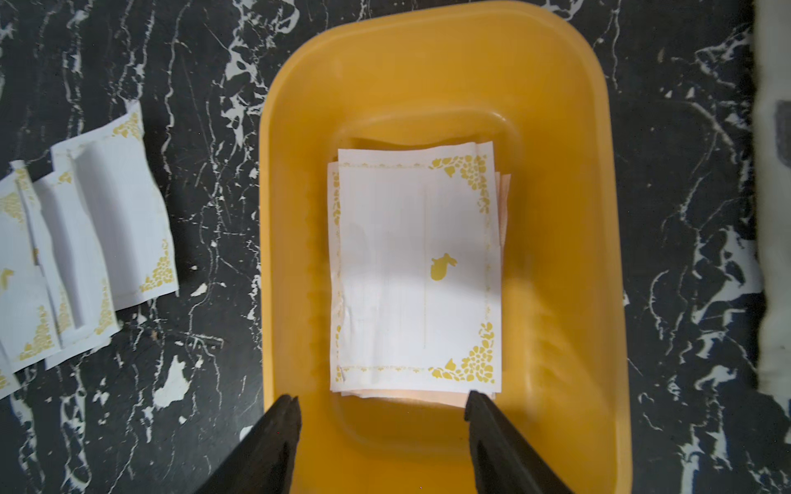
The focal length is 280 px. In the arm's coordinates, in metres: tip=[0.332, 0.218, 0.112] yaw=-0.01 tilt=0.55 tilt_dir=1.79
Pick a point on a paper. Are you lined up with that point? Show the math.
Paper: at (411, 274)
Where the gripper would land: (402, 347)
Gap right in the picture ≈ 0.006 m
Gap up in the picture ≈ 0.042 m
Picture right, in the arm's axes = (cos(yaw), sin(yaw)) = (cos(-0.01), sin(-0.01)) = (1.000, -0.010)
Picture up, in the arm's axes = (-sin(yaw), cos(yaw)) = (0.010, 1.000)
Move = gap right · picture right + gap up · picture up = 0.006 · (1.000, -0.010) + 0.042 · (0.010, 1.000) = (0.006, 0.042) m
Target = tip + move = (0.332, 0.218) + (0.006, 0.042) = (0.338, 0.260) m
Length of the move = √(0.006² + 0.042²) = 0.042 m
Lined up (within 0.02 m)? 0.042 ≥ 0.02, so no
